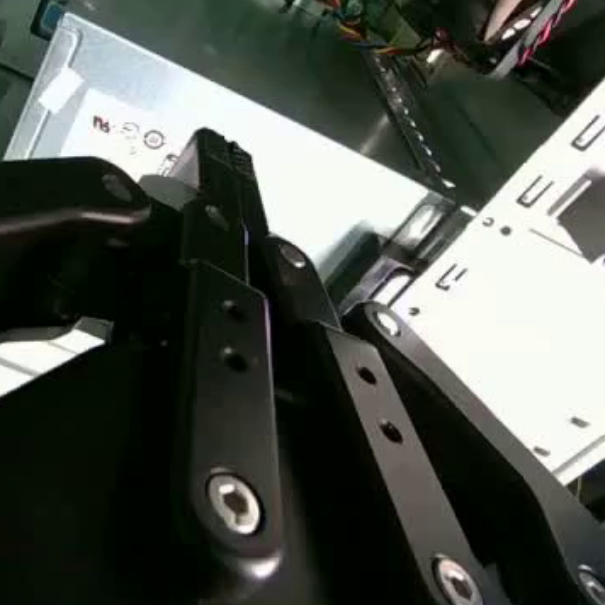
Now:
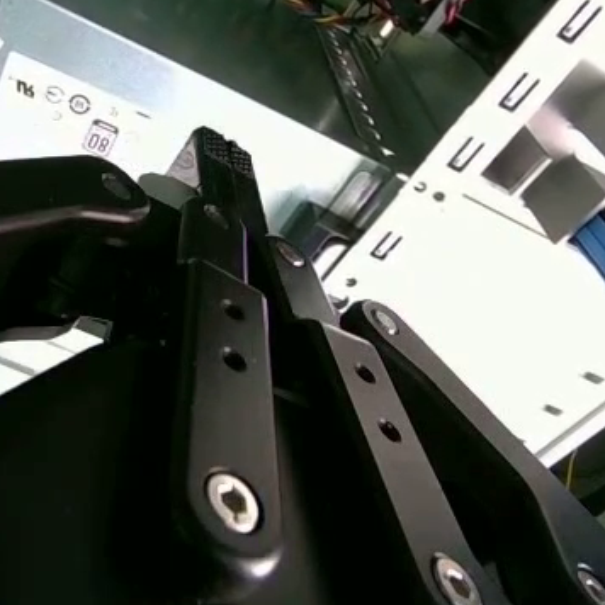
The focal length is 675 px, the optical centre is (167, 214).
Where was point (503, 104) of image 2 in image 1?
[575, 144]
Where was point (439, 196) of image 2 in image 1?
[506, 230]
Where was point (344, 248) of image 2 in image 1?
[408, 279]
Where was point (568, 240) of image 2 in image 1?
[604, 259]
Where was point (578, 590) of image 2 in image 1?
on the gripper
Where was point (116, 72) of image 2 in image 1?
[191, 109]
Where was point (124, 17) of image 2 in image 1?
[197, 54]
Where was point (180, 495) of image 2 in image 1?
on the gripper
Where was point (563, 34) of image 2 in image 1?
out of view
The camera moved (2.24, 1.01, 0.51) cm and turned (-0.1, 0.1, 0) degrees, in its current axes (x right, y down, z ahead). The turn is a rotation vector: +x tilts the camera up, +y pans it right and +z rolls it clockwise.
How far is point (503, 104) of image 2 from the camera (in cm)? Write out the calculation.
Same point in image 1: (575, 144)
Lens distortion: small
Without the rotation = (575, 144) rotated by (0.1, -0.1, 0) degrees = (573, 143)
Shift in x = 573 - 503 = 70 px
Pixels from centre = 573 - 167 = 406 px
Depth = (focal length × move right - pixels from centre × move ahead) / shift = (675 × 2.24 - 406 × 0.51) / 70 = (1512 - 207.06) / 70 = 1304.94 / 70 = 18.6 cm
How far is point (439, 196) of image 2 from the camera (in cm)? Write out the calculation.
Same point in image 1: (506, 230)
Lens distortion: small
Without the rotation = (506, 230) rotated by (0.1, -0.1, 0) degrees = (505, 229)
Shift in x = 505 - 439 = 66 px
Pixels from centre = 505 - 167 = 338 px
Depth = (focal length × move right - pixels from centre × move ahead) / shift = (675 × 2.24 - 338 × 0.51) / 66 = (1512 - 172.38) / 66 = 1339.62 / 66 = 20.3 cm
